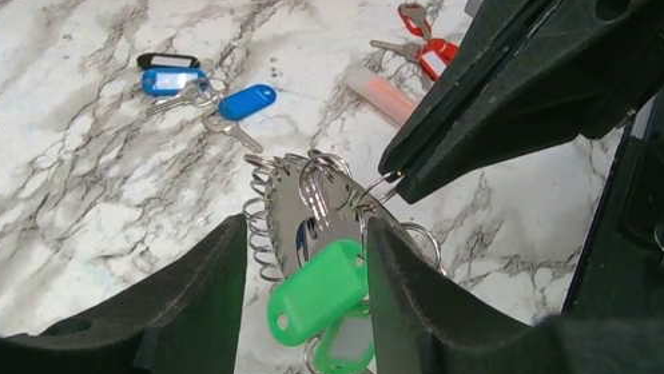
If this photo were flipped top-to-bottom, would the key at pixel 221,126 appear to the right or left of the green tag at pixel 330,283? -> left
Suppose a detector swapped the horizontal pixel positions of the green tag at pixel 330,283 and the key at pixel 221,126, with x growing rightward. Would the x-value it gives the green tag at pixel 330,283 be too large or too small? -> too small
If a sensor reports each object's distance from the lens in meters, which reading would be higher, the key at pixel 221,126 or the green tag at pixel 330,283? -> the key
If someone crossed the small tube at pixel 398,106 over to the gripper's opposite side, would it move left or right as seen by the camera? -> left
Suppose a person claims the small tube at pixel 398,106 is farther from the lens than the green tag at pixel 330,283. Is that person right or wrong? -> right
